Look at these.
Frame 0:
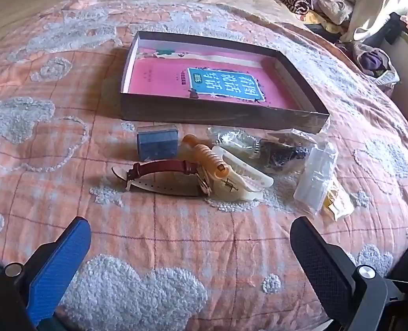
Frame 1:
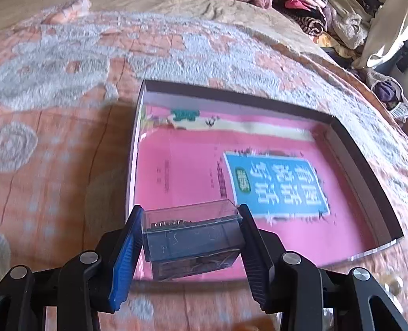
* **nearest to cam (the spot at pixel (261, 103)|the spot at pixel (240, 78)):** the spot at pixel (261, 103)
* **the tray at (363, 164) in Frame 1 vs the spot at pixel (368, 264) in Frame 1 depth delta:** 70 mm
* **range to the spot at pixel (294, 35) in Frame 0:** 696 mm
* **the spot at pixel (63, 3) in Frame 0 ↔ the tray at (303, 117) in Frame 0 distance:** 799 mm
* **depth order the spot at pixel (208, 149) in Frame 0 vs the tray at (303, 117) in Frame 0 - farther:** the tray at (303, 117) in Frame 0
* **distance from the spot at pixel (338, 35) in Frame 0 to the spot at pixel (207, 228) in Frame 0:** 1924 mm
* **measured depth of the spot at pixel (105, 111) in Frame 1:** 264 mm
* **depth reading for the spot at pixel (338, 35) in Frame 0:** 1464 mm
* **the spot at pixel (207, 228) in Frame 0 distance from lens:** 230 mm
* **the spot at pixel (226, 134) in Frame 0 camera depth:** 279 mm
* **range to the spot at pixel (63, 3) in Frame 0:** 571 mm
